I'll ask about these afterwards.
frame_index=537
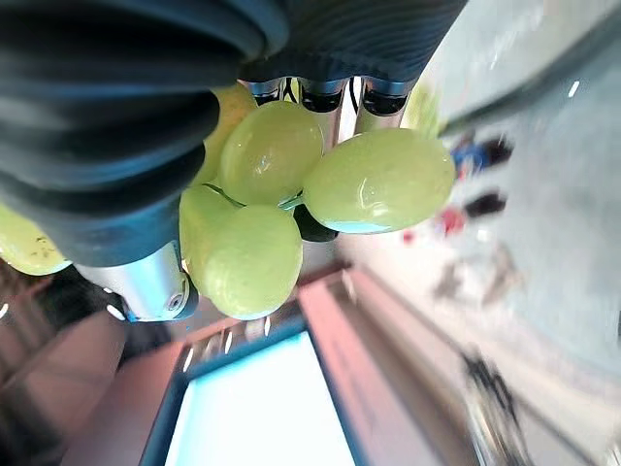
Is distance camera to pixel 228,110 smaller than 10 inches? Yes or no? Yes
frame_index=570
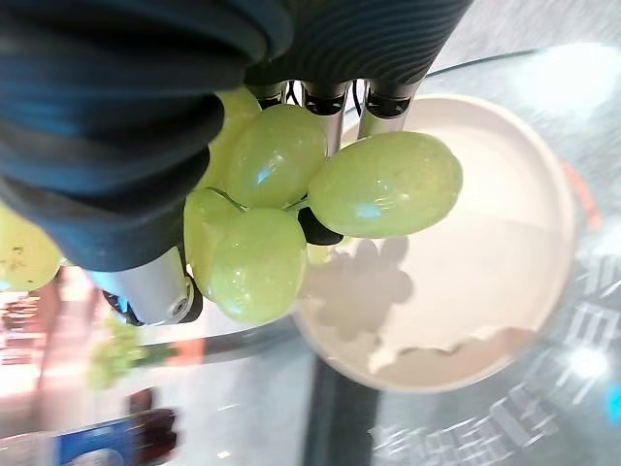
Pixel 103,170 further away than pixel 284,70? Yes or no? No
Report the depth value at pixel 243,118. 4.1 inches
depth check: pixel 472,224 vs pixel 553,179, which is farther Pixel 472,224
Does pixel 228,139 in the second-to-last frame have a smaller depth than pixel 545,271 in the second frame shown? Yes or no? Yes
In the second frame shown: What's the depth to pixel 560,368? 6.1 inches
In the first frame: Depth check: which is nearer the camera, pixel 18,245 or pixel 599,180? Pixel 18,245
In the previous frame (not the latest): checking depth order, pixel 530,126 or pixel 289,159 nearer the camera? Pixel 289,159
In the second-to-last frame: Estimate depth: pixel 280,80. 4.2 inches
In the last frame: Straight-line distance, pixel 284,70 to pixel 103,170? 2.6 inches
